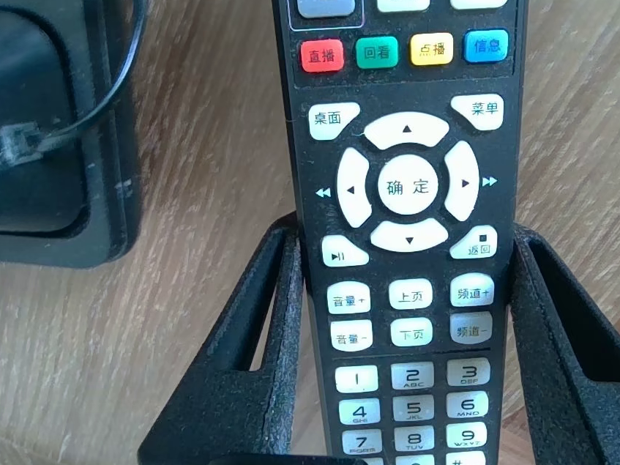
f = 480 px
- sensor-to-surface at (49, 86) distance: 0.098 m.
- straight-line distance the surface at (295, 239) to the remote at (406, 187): 0.027 m.
